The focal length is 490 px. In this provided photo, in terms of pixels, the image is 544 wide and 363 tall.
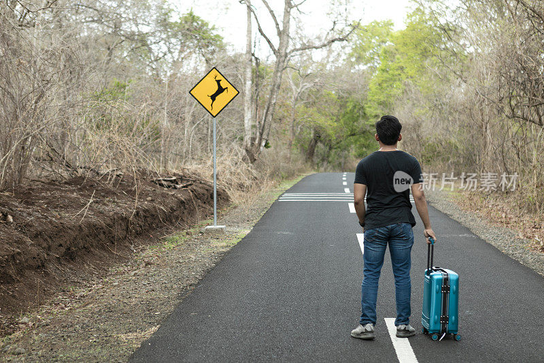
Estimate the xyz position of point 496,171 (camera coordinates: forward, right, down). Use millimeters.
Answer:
(14305, 6534, -278)

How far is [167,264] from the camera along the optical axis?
7.38 metres

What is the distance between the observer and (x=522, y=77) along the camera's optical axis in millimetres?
11758

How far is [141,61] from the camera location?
22328 millimetres

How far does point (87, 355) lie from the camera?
3.95 m

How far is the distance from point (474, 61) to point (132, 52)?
14475 millimetres

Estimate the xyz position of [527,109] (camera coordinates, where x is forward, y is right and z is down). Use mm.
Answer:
(12516, 6514, -1822)

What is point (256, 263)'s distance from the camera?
7488 mm

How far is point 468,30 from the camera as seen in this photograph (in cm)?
1452

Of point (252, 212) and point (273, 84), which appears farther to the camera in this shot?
point (273, 84)

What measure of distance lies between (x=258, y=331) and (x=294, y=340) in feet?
1.34

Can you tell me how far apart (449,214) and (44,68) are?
10636mm

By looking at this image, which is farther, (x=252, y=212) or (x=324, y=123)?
(x=324, y=123)

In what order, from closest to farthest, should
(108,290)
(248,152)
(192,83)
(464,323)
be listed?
(464,323) → (108,290) → (192,83) → (248,152)

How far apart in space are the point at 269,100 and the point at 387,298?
56.9 feet

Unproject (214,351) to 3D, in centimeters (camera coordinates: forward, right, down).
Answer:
(409, -48, 141)

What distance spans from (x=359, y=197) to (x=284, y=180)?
24.0 metres

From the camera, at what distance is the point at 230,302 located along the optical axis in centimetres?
548

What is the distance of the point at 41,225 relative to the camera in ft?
21.3

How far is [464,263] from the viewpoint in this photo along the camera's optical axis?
7473mm

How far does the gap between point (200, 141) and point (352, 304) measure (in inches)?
635

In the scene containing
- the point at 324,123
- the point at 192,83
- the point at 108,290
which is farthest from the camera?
the point at 324,123
